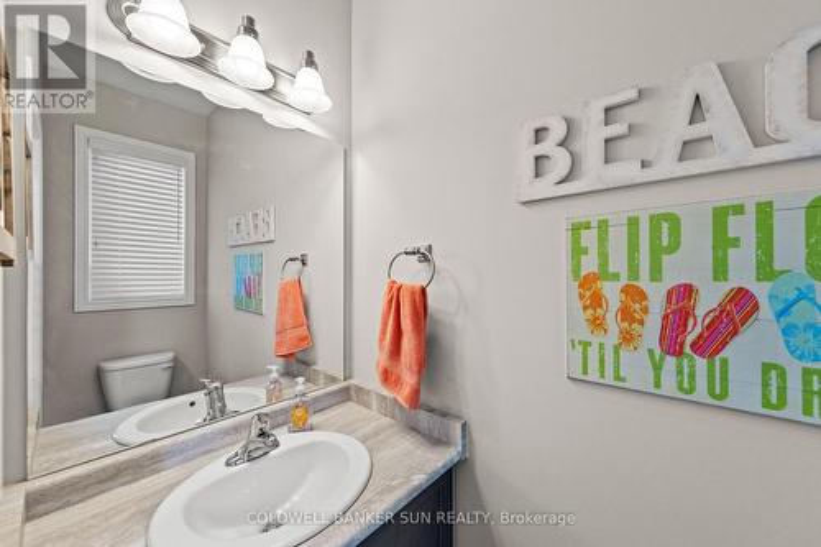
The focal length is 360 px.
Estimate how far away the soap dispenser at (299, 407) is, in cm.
120.0
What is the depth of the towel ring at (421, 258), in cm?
123.1
